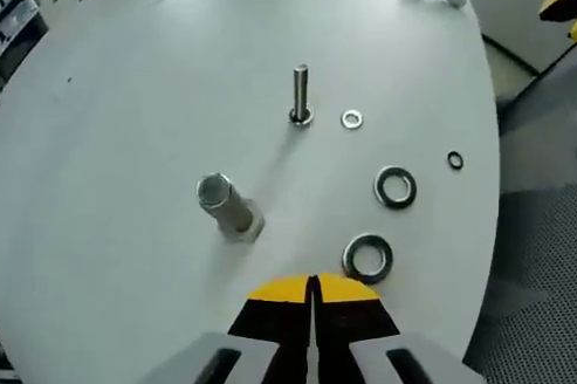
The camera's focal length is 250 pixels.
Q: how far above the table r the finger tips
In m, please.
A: 0.039 metres
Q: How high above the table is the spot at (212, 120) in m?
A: 0.000 metres
